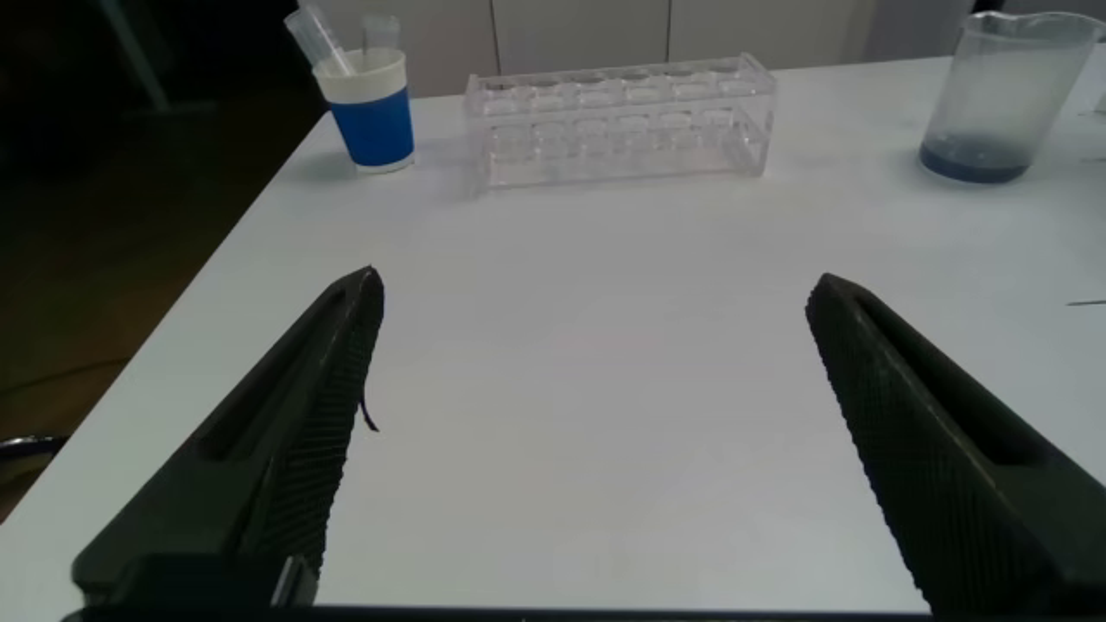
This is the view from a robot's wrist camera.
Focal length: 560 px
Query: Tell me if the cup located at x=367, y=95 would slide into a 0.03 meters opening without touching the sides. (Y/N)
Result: N
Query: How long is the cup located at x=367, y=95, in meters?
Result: It's about 0.108 meters long.
